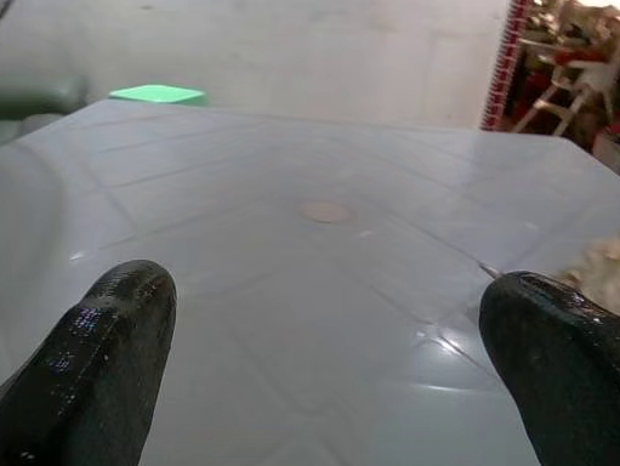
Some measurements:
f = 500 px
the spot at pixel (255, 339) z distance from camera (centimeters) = 27.8
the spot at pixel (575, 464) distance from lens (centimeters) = 7.3
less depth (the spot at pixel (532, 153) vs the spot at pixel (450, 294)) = spot at pixel (450, 294)
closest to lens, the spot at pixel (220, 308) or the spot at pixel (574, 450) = spot at pixel (574, 450)
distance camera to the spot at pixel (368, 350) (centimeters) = 27.8
